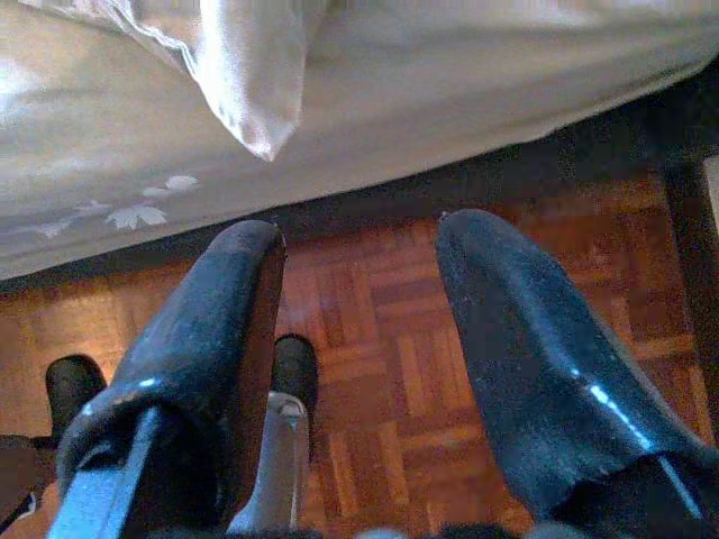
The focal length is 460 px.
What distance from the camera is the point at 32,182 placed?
26.5 centimetres

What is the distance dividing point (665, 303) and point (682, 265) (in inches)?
2.60

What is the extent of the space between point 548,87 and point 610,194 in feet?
1.633

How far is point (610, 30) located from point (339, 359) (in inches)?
22.10

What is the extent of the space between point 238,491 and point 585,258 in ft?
2.492

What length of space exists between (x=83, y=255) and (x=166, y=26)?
1.027 feet

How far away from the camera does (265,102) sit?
158 mm

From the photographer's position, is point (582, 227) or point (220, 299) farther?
point (582, 227)

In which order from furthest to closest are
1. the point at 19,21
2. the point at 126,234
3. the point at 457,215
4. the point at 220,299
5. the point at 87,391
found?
1. the point at 87,391
2. the point at 126,234
3. the point at 19,21
4. the point at 457,215
5. the point at 220,299

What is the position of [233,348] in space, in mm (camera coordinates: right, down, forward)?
(-17, 11, 60)

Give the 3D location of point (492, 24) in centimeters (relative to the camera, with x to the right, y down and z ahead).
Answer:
(7.0, -12.5, 23.4)

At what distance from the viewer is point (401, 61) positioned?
0.804ft

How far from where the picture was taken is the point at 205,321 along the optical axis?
61 millimetres

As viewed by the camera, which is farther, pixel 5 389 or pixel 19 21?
pixel 5 389

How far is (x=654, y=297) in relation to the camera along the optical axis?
726 mm

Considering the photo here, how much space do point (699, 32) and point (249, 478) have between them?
1.162 feet

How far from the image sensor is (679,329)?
28.67 inches

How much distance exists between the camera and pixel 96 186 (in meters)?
0.280

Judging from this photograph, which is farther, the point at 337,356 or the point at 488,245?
the point at 337,356

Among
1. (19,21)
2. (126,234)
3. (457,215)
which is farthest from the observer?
(126,234)

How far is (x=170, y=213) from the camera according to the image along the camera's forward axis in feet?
1.169

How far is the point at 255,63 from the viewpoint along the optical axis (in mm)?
154

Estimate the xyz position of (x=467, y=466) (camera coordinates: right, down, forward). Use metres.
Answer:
(0.173, 0.321, 0.713)
